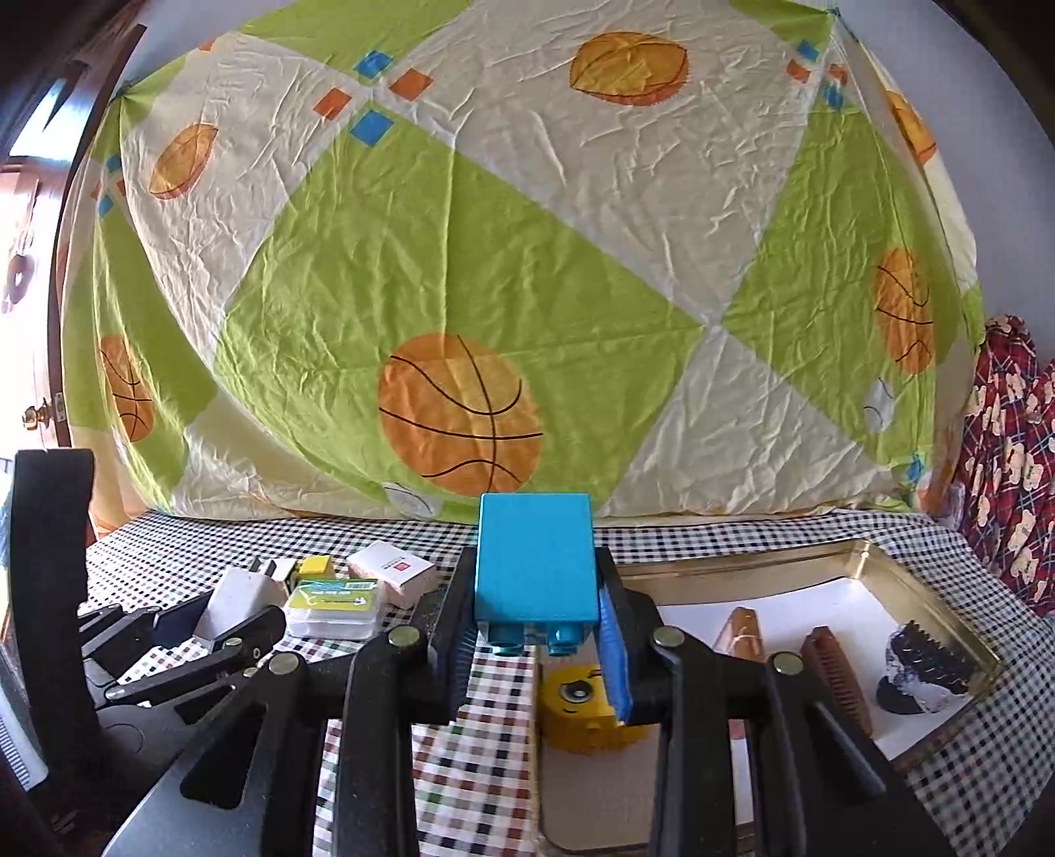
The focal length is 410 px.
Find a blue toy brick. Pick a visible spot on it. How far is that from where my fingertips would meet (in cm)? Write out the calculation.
Where the fingertips would meet: at (535, 565), depth ≈ 12.9 cm
Blue toy brick: at (536, 561), depth ≈ 10.3 cm
Forward = object depth − fingertip depth = 10.3 − 12.9 = -2.6 cm
Right of the fingertips ≈ 0.0 cm
Down from the fingertips ≈ -0.9 cm
Total distance = √(forward² + right² + down²) = √((-2.6)² + 0.0² + (-0.9)²) = 2.8 cm
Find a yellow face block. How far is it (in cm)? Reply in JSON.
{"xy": [581, 706], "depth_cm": 17.0}
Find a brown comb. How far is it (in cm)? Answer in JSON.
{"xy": [835, 673], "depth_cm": 17.1}
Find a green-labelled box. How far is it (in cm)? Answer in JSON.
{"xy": [333, 607], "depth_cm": 26.0}
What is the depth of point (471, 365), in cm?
35.7
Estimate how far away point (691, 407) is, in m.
0.366
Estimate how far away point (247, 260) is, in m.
0.319
